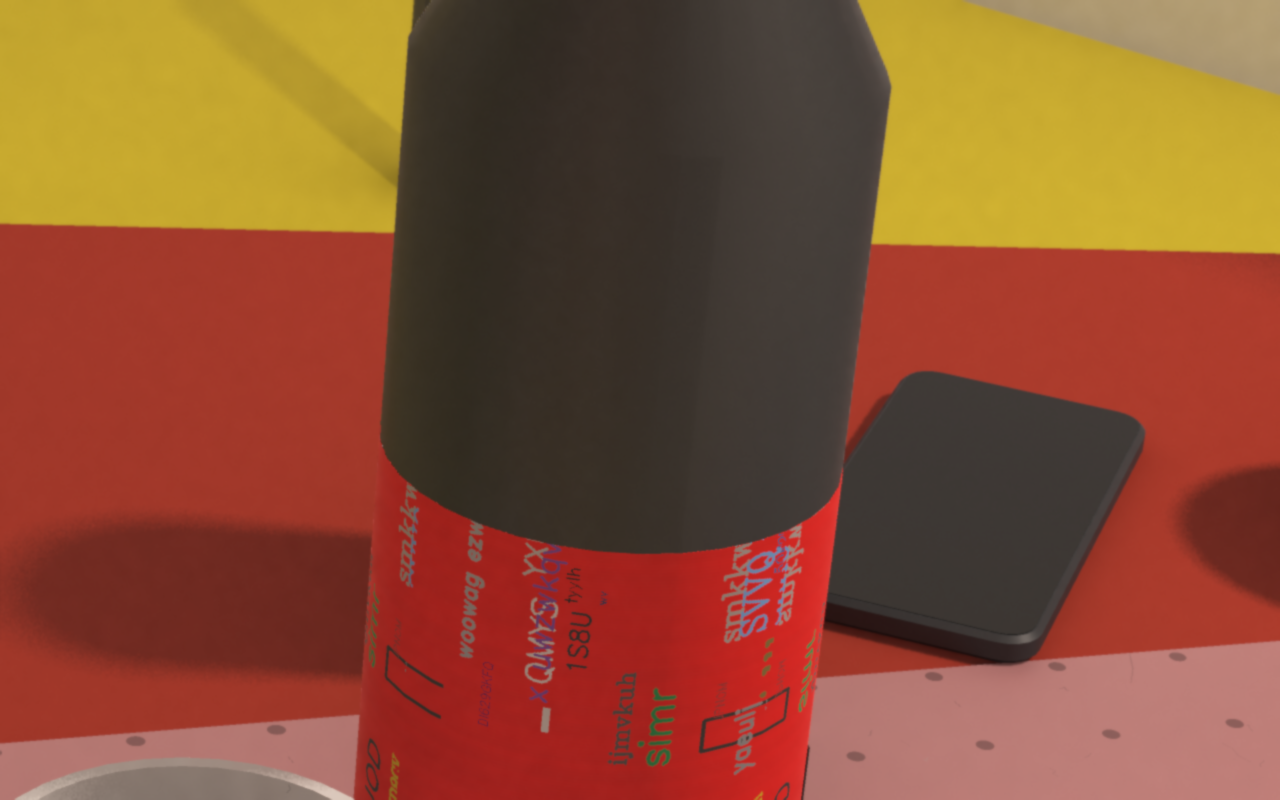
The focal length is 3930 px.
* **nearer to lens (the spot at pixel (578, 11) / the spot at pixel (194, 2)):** The spot at pixel (578, 11).
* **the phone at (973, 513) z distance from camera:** 106.1 centimetres.
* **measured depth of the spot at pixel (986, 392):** 113.1 centimetres.
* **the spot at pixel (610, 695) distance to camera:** 71.8 centimetres.
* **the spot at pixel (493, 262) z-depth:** 68.9 centimetres.
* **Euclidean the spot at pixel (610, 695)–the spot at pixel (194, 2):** 340.4 centimetres.
